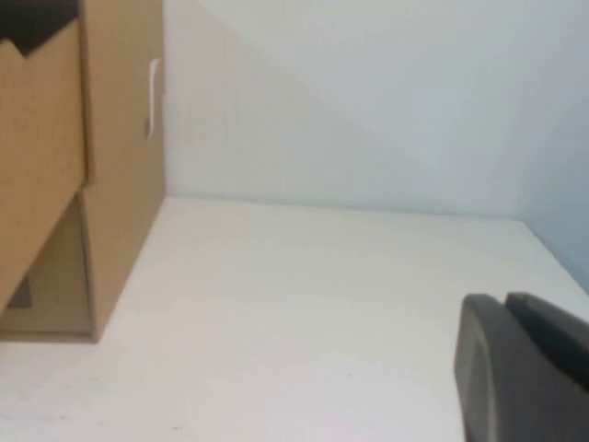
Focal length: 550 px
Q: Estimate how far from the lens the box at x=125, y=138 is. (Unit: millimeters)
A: About 513 millimeters
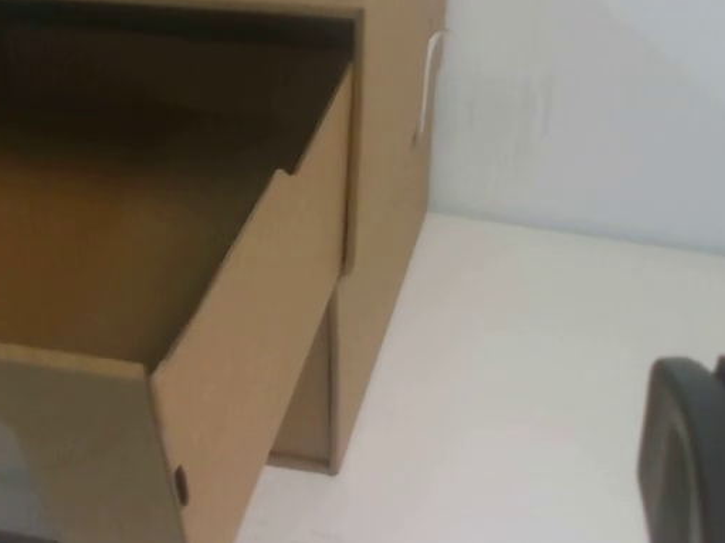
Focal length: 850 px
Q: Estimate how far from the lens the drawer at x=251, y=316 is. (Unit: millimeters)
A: About 306 millimeters
